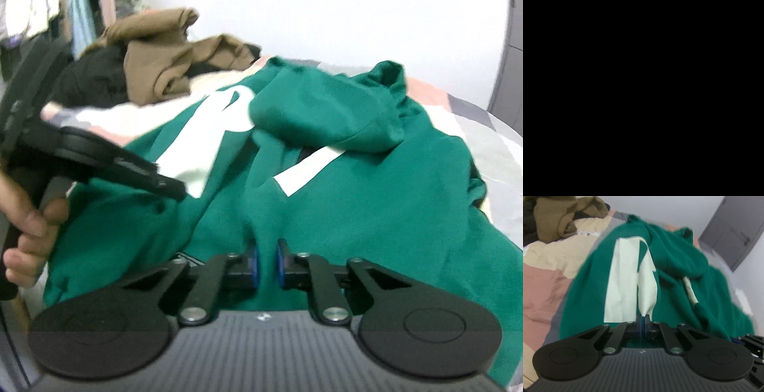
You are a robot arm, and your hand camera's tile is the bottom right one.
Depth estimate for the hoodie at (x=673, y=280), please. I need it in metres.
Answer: Somewhere near 0.244 metres.
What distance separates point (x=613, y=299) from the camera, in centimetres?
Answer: About 17.2 centimetres.
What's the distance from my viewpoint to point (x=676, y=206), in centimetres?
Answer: Point (x=676, y=206) sits about 127.6 centimetres away.
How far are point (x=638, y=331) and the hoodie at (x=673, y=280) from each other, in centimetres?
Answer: Best guess: 17.2 centimetres.
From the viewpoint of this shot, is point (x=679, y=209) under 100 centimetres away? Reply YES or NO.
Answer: NO
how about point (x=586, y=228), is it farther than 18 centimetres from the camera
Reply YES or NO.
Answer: YES
